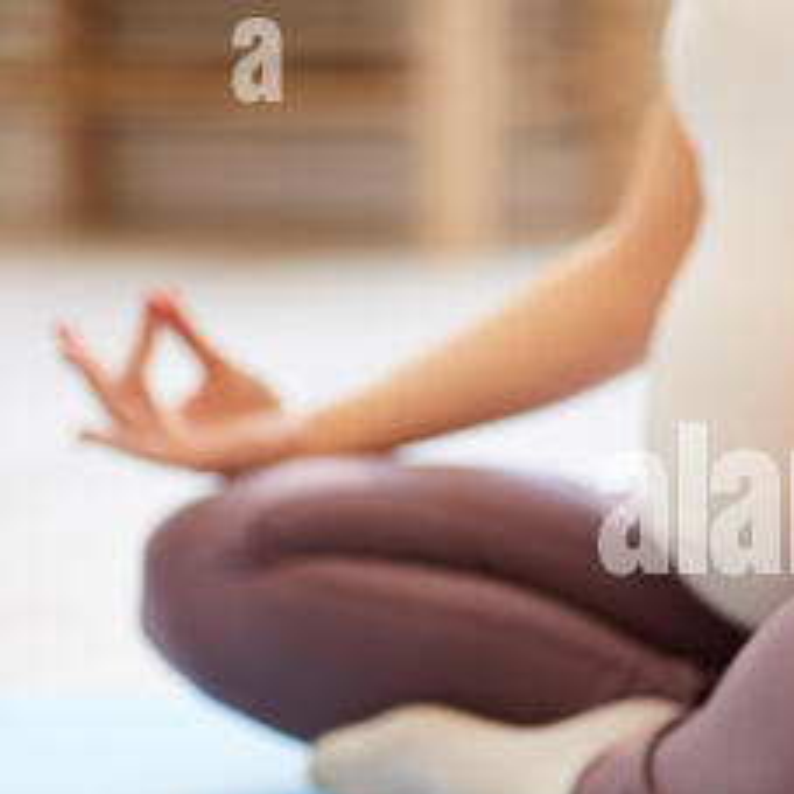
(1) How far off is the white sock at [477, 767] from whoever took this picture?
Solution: 196 cm
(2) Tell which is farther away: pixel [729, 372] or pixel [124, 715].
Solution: Pixel [124, 715]
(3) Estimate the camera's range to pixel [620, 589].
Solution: 203 cm
